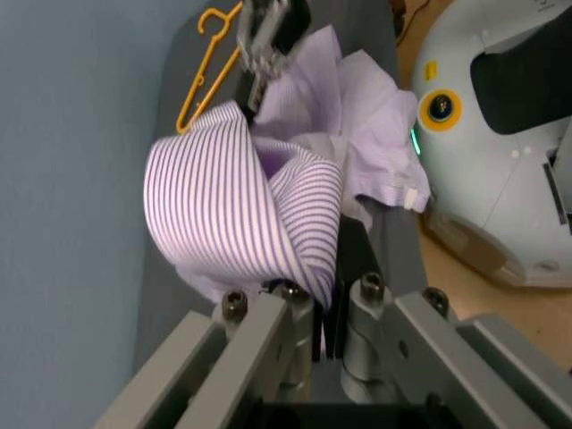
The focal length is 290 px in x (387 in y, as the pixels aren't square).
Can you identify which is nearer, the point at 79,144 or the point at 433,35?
the point at 79,144

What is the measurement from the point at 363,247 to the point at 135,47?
2.864ft

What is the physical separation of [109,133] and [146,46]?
26.8 centimetres

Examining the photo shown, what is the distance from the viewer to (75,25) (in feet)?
2.06

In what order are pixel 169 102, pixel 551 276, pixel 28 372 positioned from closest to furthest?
1. pixel 28 372
2. pixel 551 276
3. pixel 169 102

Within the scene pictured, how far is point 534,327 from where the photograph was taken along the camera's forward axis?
0.66 m

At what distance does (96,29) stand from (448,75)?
841 millimetres

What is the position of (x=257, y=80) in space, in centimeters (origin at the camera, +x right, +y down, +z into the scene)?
(-3.1, -11.6, 33.1)

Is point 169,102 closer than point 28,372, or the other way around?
point 28,372

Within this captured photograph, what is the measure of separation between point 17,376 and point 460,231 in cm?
86.1

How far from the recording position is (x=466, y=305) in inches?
28.74

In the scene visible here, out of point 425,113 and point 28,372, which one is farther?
point 425,113

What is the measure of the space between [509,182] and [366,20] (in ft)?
1.22

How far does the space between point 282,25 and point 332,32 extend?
0.25 meters

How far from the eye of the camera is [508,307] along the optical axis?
0.69 metres

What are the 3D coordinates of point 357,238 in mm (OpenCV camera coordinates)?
(28, 6, 110)

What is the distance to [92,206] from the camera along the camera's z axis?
591 millimetres

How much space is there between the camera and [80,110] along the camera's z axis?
605 mm

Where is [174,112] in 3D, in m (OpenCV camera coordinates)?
(-0.280, -0.197, 0.728)

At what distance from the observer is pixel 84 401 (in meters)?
0.51

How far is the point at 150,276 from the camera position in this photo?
650 mm

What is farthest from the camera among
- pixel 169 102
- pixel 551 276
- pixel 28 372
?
pixel 169 102

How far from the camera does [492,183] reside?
582 millimetres
